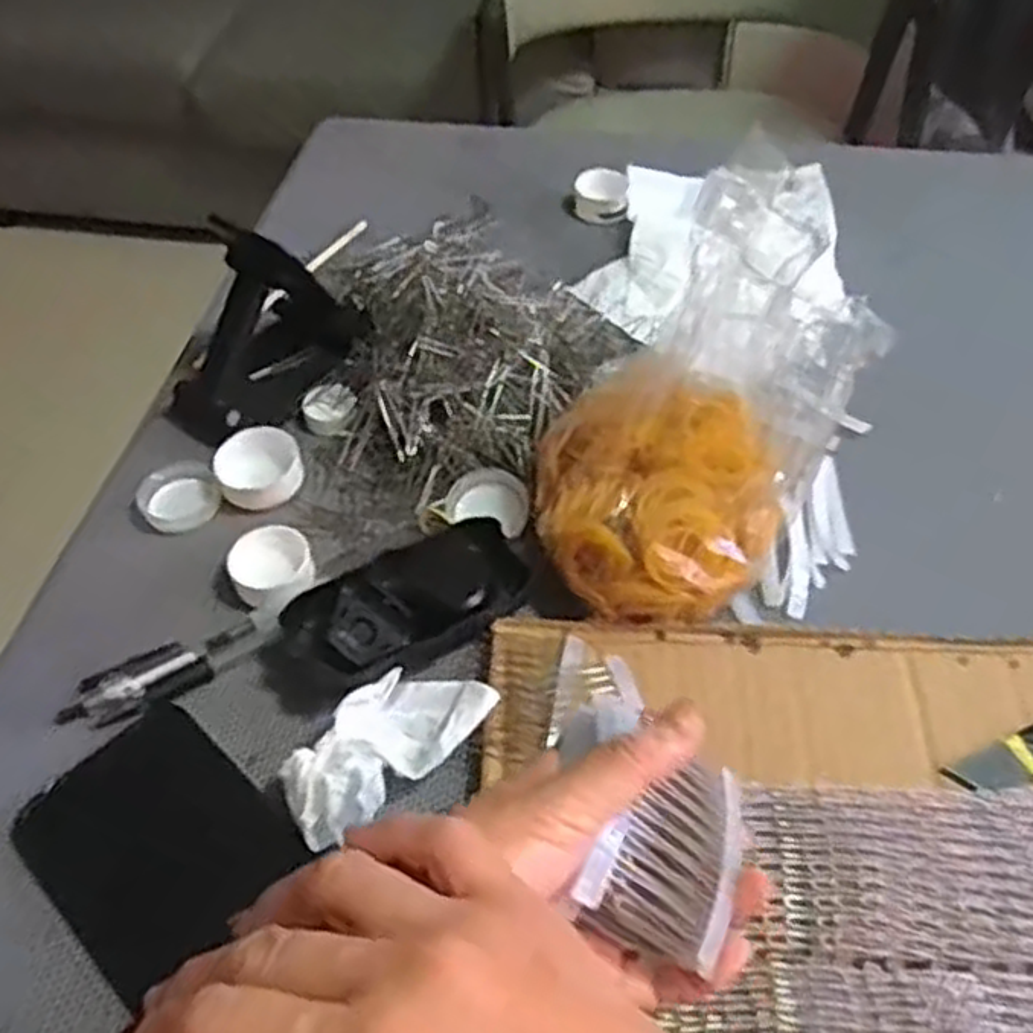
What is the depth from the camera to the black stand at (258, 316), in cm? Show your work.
Edge pixels: (302, 260), (172, 420)
Physical size parallel to the image plane ~ 11.5 cm
Apparent size = sqrt((302 - 172)**2 + (420 - 260)**2) = 206 px
Focal length ~ 1010 px
Depth = focal length * physical size / apparent size = 1010 * 11.5 / 206 = 56.4 cm
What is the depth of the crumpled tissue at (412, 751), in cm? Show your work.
Edge pixels: (304, 842), (495, 690)
Physical size parallel to the image plane ~ 9.8 cm
Apparent size = sqrt((495 - 304)**2 + (842 - 690)**2) = 244 px
Depth = focal length * physical size / apparent size = 1010 * 9.8 / 244 = 40.6 cm
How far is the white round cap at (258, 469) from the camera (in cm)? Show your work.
Edge pixels: (211, 468), (304, 468)
Physical size parallel to the image plane ~ 4.9 cm
Apparent size = 304 - 211 = 93 px
Depth = focal length * physical size / apparent size = 1010 * 4.9 / 93 = 53.2 cm
